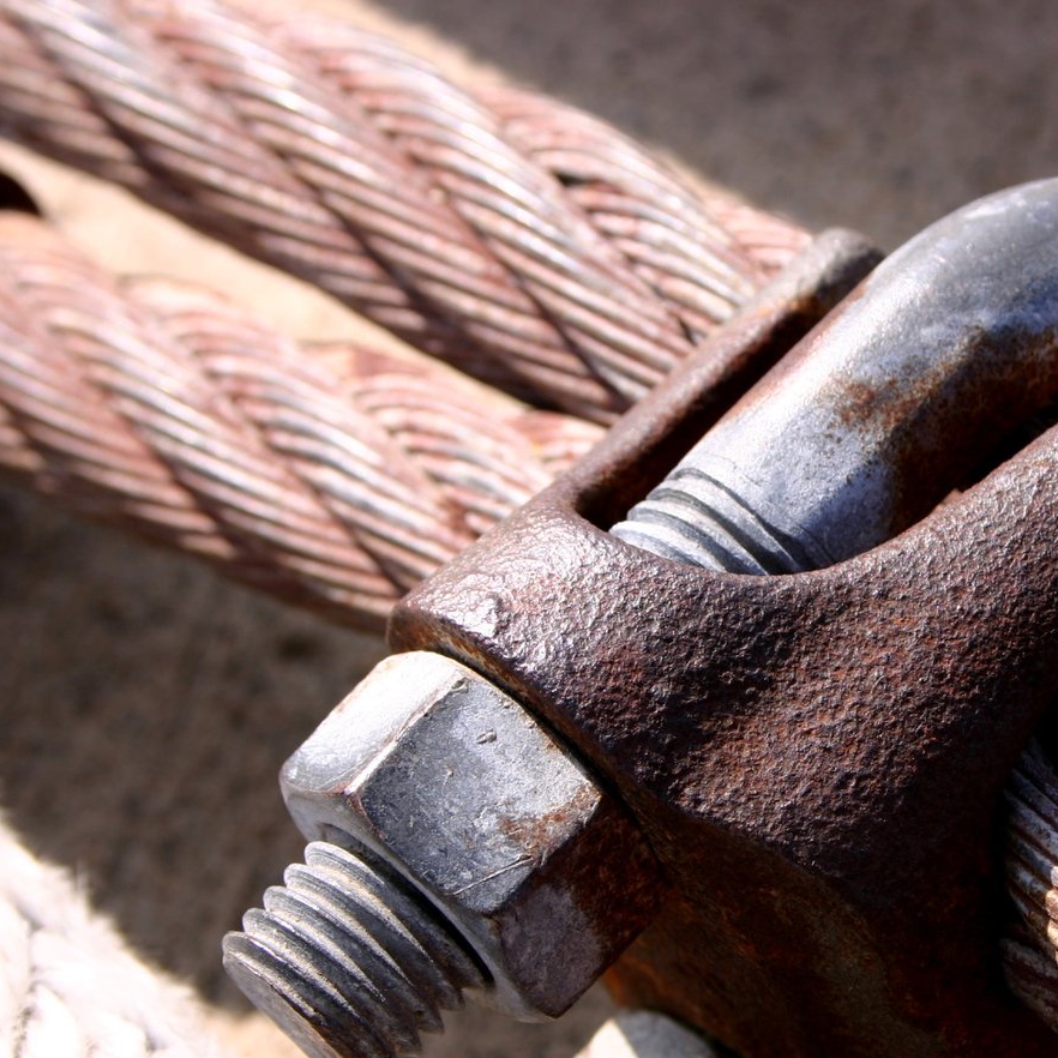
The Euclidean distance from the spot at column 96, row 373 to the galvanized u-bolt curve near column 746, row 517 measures 8.1 cm.
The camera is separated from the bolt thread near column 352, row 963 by 18.1 cm.
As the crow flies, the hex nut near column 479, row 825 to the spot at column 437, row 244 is 7.1 cm.
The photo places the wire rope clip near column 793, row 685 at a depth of 17.8 cm.
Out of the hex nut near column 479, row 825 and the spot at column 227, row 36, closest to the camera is the hex nut near column 479, row 825.
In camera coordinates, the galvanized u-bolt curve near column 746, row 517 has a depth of 18.4 cm.
